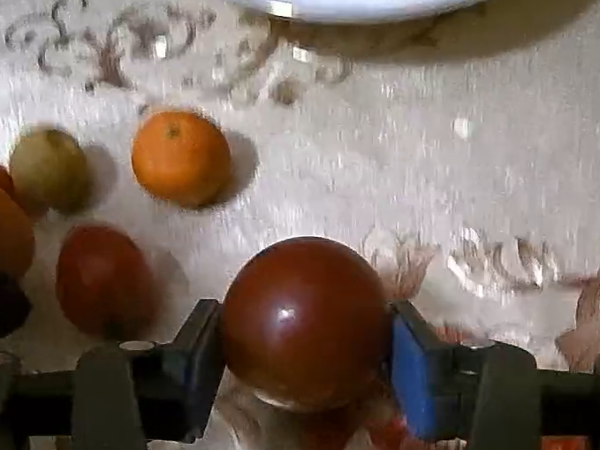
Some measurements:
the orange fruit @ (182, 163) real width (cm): 3
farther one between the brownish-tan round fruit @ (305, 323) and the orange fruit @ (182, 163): orange fruit
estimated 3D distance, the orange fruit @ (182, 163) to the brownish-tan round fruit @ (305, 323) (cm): 8
